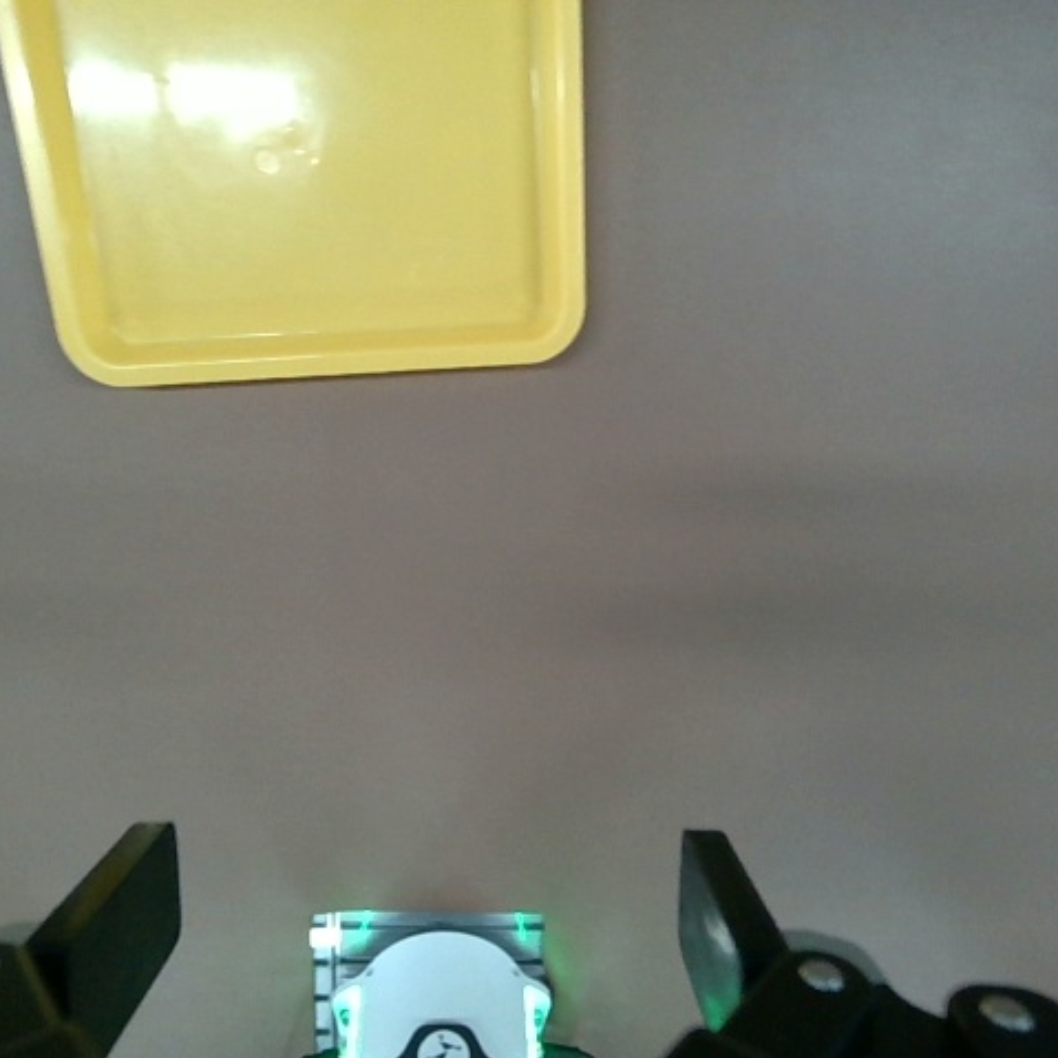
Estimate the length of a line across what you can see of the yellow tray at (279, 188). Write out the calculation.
Physical span ~ 33.5 cm
Edge pixels: (30, 193), (582, 185)
Span in pixels = sqrt((582 - 30)**2 + (193 - 185)**2) = 552 px
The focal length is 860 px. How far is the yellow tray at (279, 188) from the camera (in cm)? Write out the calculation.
Depth = focal length * physical span / span in pixels = 860 * 33.5 / 552 = 52.2 cm
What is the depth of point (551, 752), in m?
0.681
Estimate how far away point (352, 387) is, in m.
0.582
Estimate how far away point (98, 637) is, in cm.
63.1
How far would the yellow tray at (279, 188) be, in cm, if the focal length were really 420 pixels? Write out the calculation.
Depth = focal length * physical span / span in pixels = 420 * 33.5 / 552 = 25.5 cm
